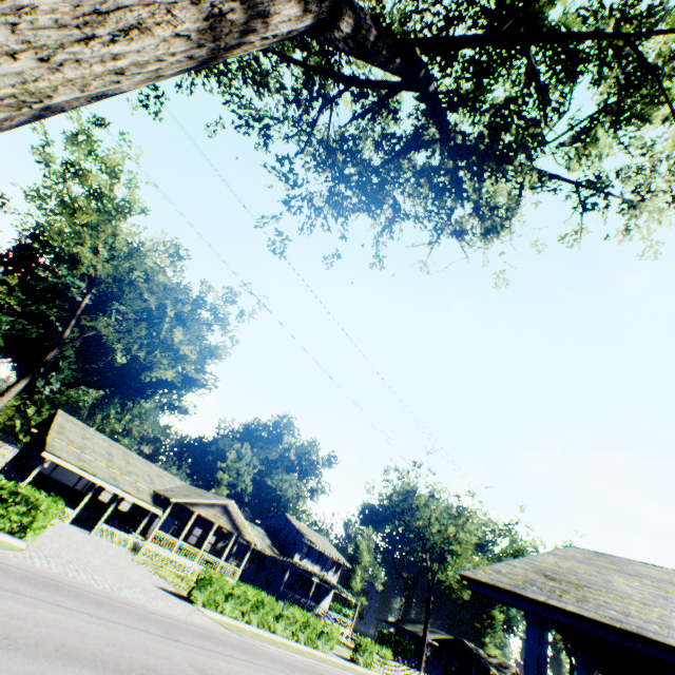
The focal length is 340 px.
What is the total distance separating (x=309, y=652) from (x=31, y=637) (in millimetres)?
21917

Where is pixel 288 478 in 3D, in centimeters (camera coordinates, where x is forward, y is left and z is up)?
(6134, 891, -2559)

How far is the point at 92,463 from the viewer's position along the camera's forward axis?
28.0 meters

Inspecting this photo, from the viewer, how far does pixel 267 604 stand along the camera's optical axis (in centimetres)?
2389

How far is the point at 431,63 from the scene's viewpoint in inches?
311

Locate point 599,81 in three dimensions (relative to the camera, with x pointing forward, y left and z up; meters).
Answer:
(7.57, -5.88, 5.73)

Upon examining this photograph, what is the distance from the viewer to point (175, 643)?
509 inches

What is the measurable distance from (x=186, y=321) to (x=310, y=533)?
132 ft

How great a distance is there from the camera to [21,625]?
8.73m

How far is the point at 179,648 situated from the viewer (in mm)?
12750

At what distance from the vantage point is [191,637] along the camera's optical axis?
571 inches

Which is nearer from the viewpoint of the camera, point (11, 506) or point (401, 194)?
point (401, 194)

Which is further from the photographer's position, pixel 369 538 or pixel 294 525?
pixel 369 538

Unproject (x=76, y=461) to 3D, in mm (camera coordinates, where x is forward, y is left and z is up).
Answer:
(25875, 20013, -9501)

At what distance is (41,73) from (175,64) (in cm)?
72

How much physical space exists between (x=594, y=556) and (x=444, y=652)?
71.4 meters

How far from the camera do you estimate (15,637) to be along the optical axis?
8.11 meters

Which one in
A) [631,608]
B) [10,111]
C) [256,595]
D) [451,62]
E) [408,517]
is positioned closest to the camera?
[10,111]

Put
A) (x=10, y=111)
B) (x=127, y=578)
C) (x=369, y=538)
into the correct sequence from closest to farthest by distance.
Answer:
(x=10, y=111) → (x=127, y=578) → (x=369, y=538)

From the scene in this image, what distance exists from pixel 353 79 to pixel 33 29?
23.4 ft

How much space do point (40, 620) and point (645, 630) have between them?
13905mm

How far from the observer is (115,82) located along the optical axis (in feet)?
5.03
